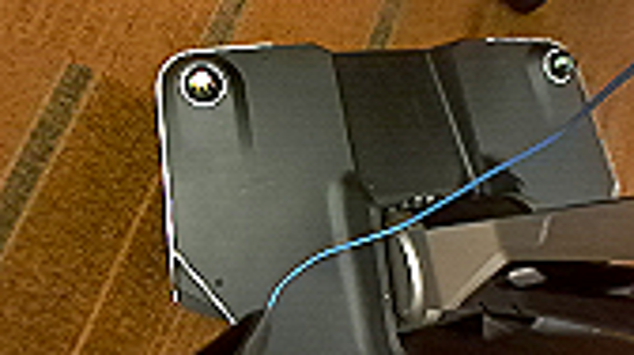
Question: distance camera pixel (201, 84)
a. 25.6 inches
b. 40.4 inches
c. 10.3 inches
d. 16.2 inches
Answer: d. 16.2 inches

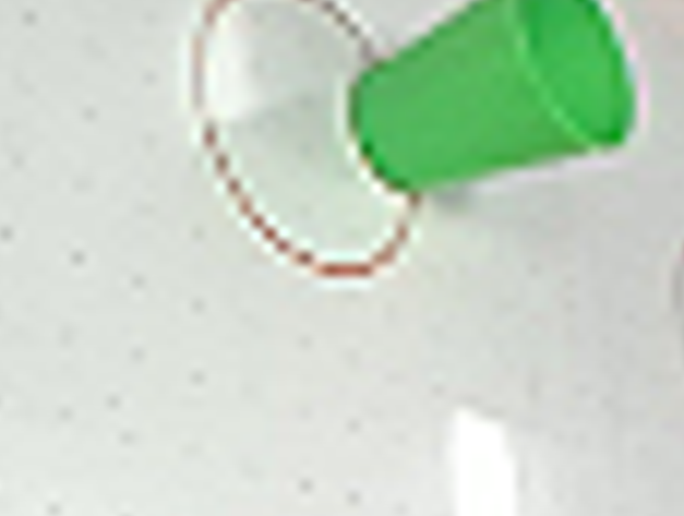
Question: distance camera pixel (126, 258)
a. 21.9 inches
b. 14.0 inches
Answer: b. 14.0 inches

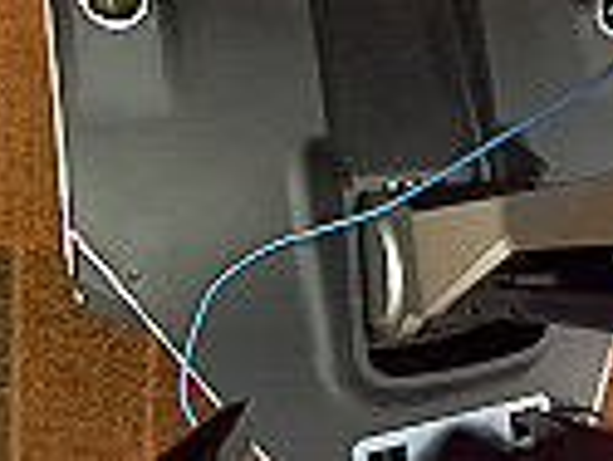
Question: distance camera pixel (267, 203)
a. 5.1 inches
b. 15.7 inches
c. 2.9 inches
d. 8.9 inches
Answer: b. 15.7 inches

